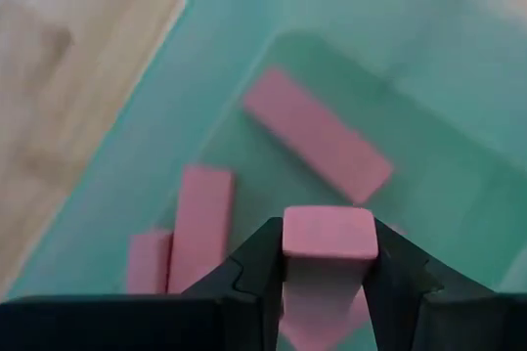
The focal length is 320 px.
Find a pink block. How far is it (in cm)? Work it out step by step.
Position in the image: (300, 120)
Opposite edges: (256, 83), (378, 188)
Size in the image = √((378 − 256)² + (188 − 83)²) = 161 px
Physical size ≈ 7.8 cm
Distance = focal length × physical size ÷ size in the image = 320 × 7.8 ÷ 161 = 15.5 cm
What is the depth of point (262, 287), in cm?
6.3
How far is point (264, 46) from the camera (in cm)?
16.5
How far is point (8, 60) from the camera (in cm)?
16.5
